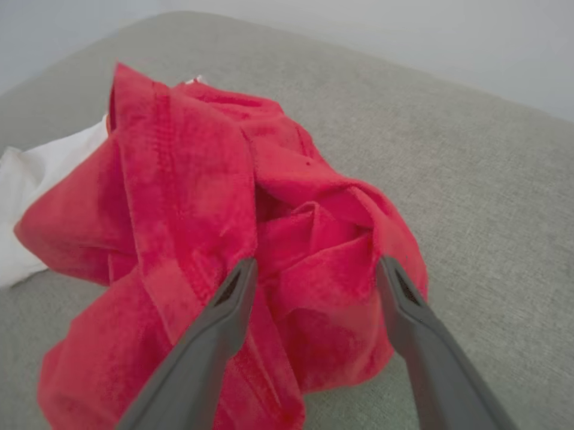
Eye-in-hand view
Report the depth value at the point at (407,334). 3.0 inches
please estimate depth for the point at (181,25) 16.2 inches
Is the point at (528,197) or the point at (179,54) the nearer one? The point at (528,197)
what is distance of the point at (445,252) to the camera 6.9 inches
